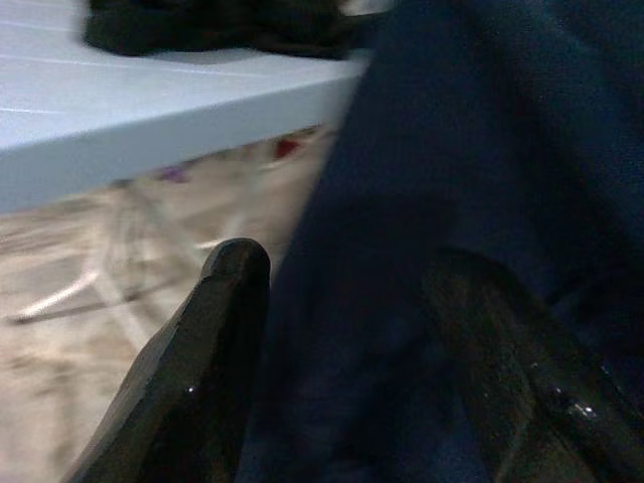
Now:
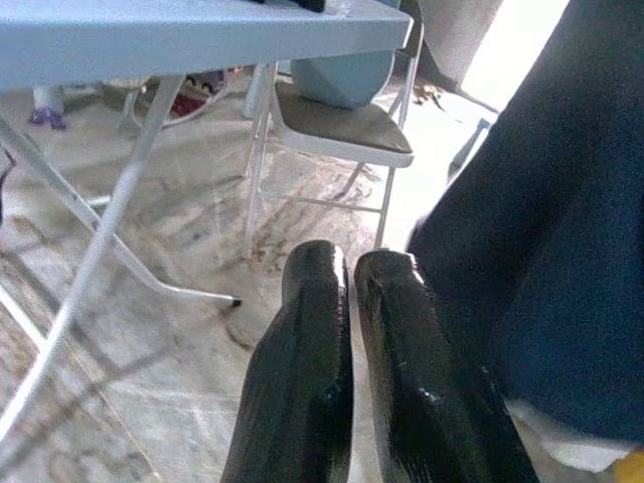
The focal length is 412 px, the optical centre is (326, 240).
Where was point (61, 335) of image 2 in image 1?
hidden
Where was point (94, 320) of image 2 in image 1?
hidden
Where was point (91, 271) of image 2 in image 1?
hidden
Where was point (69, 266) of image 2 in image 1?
hidden
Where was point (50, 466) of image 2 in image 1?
out of view
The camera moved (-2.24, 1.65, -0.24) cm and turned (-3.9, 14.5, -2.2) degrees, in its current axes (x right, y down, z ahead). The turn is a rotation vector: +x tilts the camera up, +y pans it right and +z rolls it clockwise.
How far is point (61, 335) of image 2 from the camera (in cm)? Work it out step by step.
Match in image 1: hidden, so can't triangulate
Depth by eye ~ 65.1 cm
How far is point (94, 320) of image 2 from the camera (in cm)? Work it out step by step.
Match in image 1: hidden, so can't triangulate
Depth by eye ~ 85.6 cm
